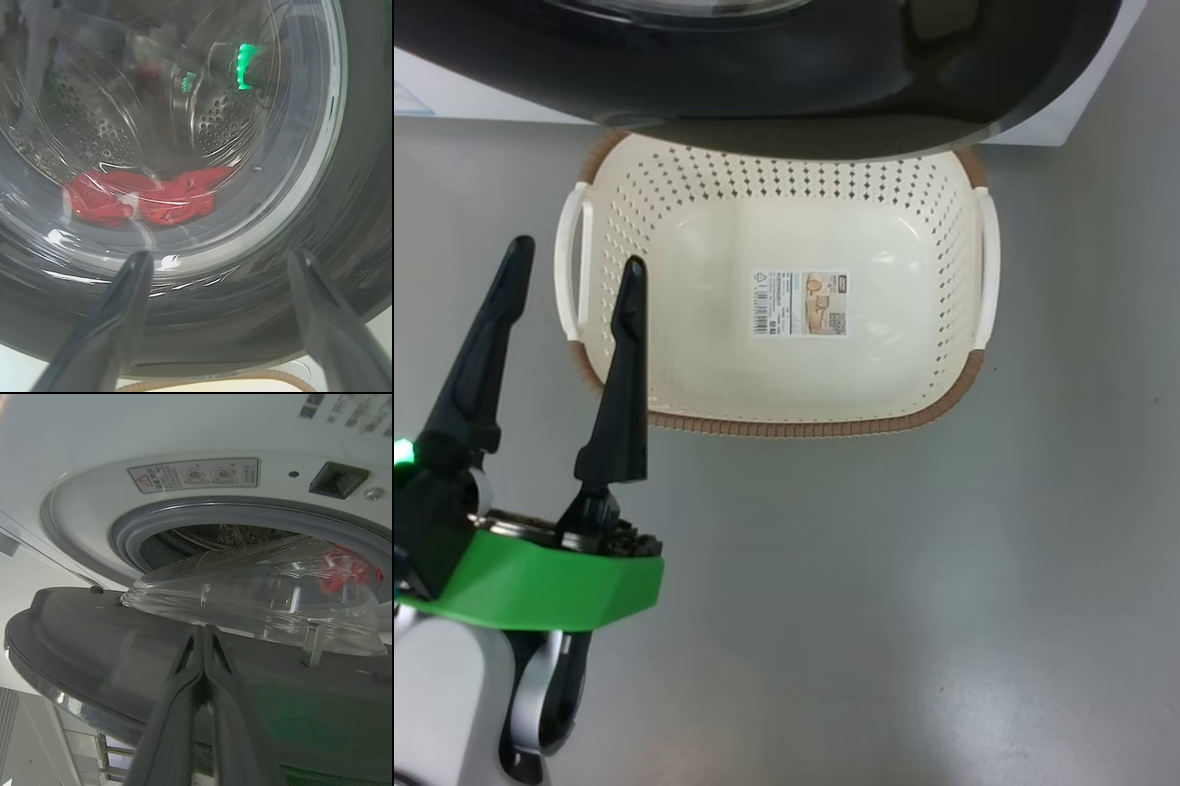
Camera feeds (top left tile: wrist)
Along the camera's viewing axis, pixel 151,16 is 30.6 cm out.
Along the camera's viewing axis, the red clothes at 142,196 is 38.3 cm out.
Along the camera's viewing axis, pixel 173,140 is 36.8 cm out.
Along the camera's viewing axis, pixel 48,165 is 36.2 cm out.
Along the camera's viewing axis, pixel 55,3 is 29.8 cm out.
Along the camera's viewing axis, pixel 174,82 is 33.9 cm out.
